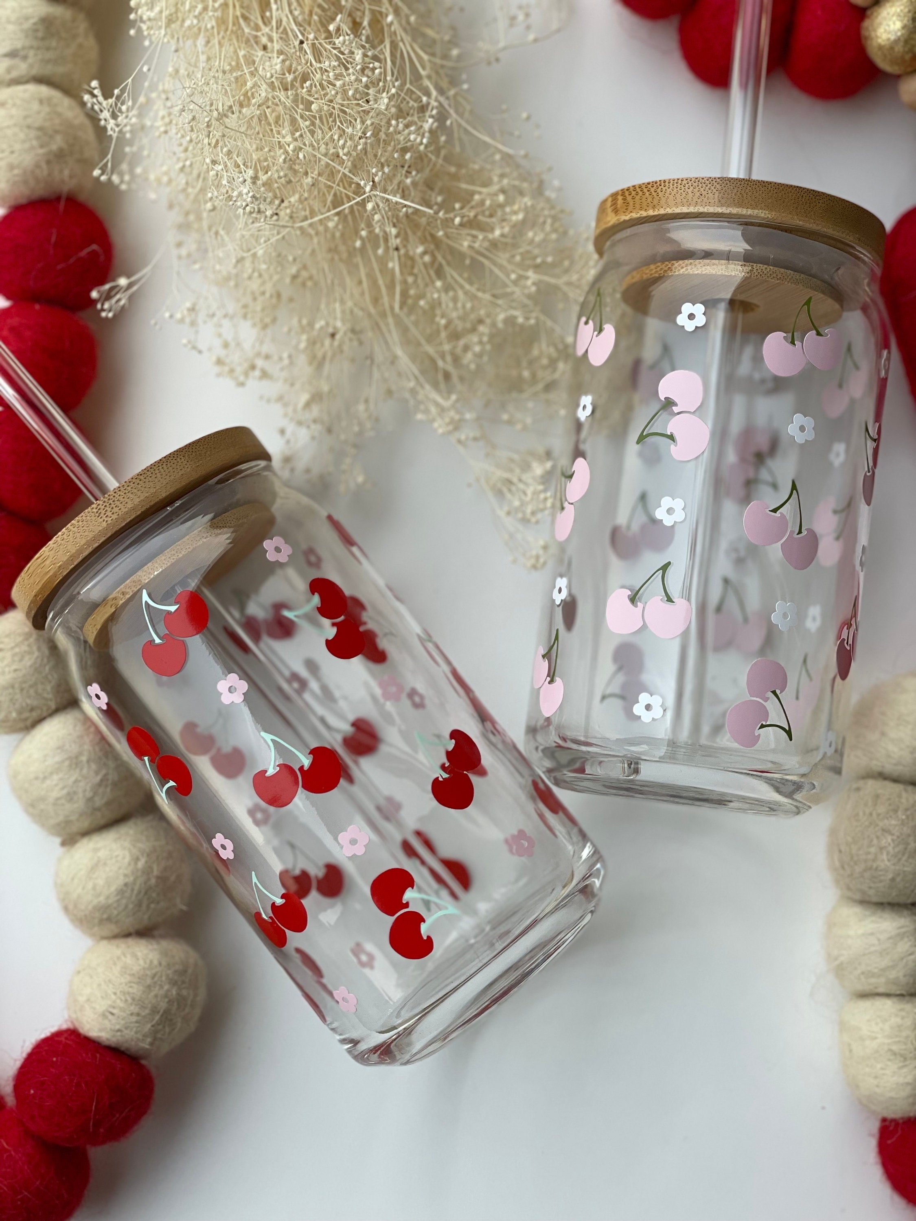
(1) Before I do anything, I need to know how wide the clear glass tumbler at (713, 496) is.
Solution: 0.077 metres
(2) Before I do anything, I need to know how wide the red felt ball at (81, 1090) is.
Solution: 0.035 metres
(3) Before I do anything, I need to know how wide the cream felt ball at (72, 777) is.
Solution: 0.033 metres
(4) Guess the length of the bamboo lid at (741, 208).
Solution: 0.065 metres
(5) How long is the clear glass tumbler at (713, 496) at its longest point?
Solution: 0.153 metres
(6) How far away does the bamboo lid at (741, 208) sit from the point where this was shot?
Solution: 0.377 metres
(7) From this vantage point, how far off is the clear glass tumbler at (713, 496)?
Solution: 0.400 metres
